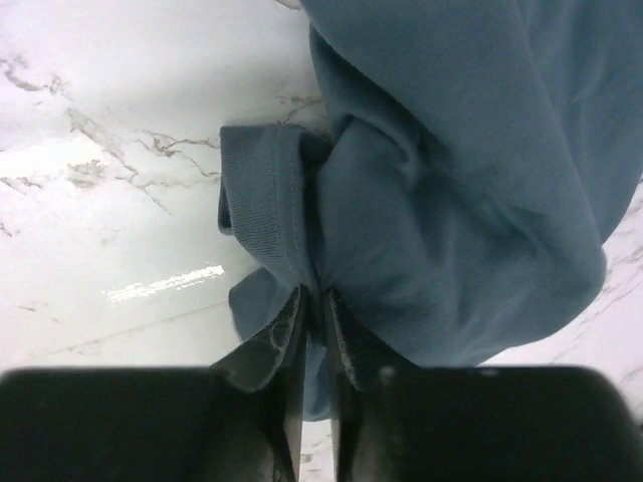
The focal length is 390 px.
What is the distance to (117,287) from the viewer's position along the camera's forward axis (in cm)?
17.5

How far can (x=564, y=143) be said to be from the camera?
0.136 m

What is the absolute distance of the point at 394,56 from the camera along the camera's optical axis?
0.385 ft

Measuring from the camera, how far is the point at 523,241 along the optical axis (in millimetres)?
155

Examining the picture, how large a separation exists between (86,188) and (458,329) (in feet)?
0.504

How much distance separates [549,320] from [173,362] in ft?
0.600

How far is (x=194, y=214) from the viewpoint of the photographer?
0.560 ft

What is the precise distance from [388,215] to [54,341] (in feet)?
0.524

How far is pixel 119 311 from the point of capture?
0.593 ft

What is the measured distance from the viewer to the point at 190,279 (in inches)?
7.29

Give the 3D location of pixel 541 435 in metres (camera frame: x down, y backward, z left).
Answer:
(0.015, -0.030, -0.017)

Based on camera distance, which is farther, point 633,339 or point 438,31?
point 633,339

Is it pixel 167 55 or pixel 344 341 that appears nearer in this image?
pixel 344 341

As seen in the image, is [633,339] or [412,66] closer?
[412,66]

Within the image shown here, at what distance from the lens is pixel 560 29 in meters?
0.168

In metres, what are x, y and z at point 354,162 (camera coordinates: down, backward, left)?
(-0.028, -0.139, -0.012)

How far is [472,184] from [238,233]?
8.9 centimetres
